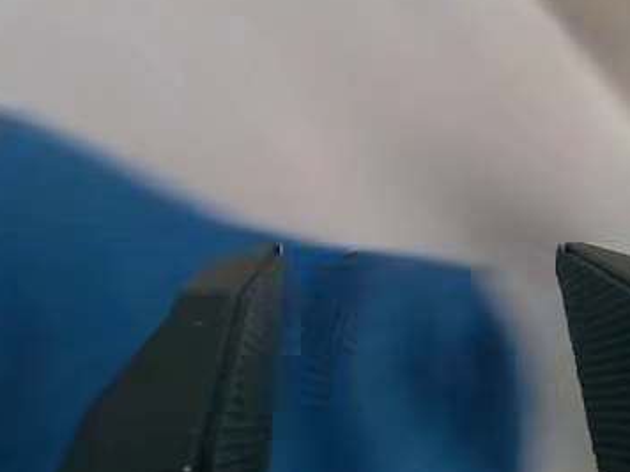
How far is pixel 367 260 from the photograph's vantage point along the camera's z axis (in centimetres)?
17.3

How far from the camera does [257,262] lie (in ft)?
0.286

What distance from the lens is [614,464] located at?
0.079m

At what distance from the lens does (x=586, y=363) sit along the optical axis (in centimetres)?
9.0

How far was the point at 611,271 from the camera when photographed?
0.277 ft

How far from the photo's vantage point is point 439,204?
0.209 meters
